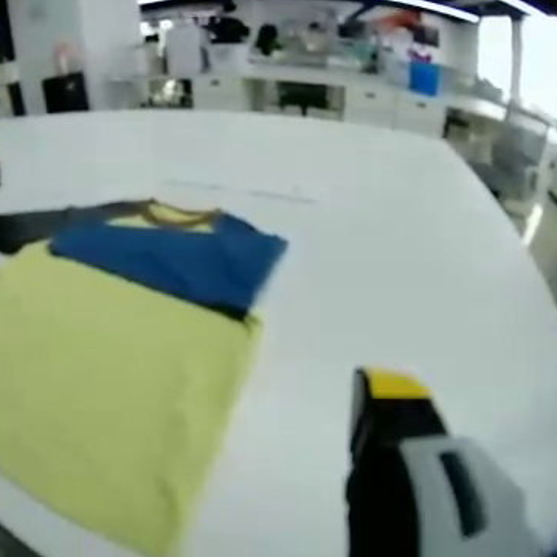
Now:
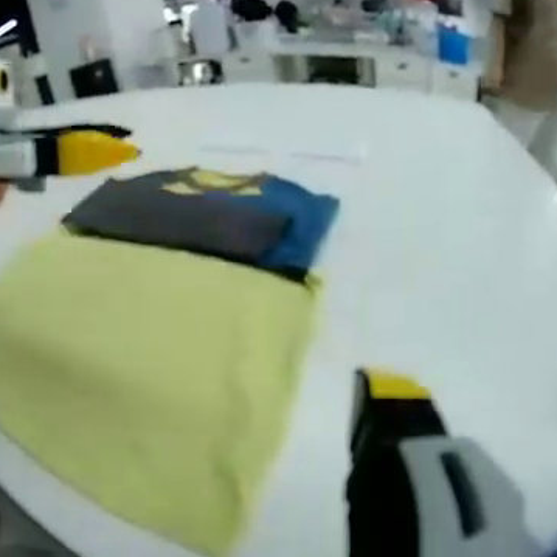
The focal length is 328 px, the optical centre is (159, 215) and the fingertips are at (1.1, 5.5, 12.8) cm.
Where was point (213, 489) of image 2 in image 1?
[153, 500]
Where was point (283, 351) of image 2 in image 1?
[220, 384]
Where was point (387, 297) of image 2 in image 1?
[322, 337]
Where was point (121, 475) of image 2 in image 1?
[73, 484]
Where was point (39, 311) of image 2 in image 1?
[4, 331]
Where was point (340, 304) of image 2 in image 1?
[278, 342]
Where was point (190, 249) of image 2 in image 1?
[143, 283]
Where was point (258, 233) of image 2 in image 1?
[205, 272]
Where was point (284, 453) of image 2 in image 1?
[217, 473]
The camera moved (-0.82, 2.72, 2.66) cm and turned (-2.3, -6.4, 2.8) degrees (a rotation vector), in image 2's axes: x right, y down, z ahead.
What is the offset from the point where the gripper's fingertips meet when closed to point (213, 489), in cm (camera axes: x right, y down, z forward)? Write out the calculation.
Same point in image 1: (153, 500)
Lens distortion: too large to triangulate
Depth ≈ 14.4 cm
Right of the camera ≈ 3.3 cm
Down from the camera ≈ 16.6 cm
Offset = (right, down, depth) - fingertips = (3.3, 16.6, 14.4) - (1.1, 5.5, 12.8) = (2.2, 11.1, 1.6) cm
Between the fingers? no
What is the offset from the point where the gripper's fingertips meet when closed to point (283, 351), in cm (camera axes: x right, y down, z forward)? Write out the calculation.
Same point in image 1: (220, 384)
Lens distortion: too large to triangulate
Depth ≈ 22.1 cm
Right of the camera ≈ 9.4 cm
Down from the camera ≈ 10.4 cm
Offset = (right, down, depth) - fingertips = (9.4, 10.4, 22.1) - (1.1, 5.5, 12.8) = (8.3, 4.9, 9.3) cm
Between the fingers? no
